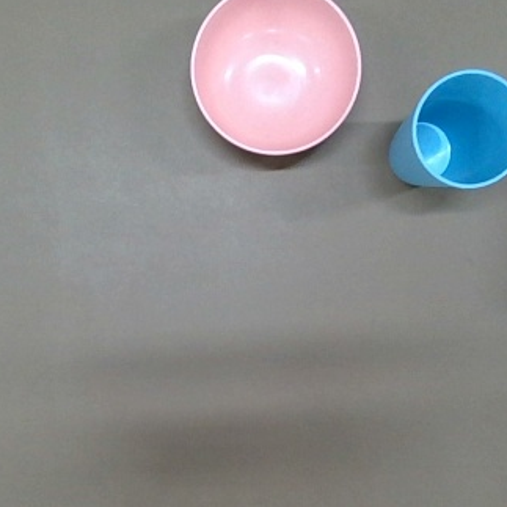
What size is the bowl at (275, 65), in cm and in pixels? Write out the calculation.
True size ≈ 13.4 cm
Edge pixels: (215, 128), (337, 6)
Size in pixels = sqrt((337 - 215)^2 + (128 - 6)^2) = 173 px
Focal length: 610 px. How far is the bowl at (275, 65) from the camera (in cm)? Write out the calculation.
Depth = focal length * true size / size in pixels = 610 * 13.4 / 173 = 47.2 cm
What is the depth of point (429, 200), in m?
0.544
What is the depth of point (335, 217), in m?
0.546
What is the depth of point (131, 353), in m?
0.557
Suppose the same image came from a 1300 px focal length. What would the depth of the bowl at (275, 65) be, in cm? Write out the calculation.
Depth = focal length * true size / size in pixels = 1300 * 13.4 / 173 = 100.7 cm
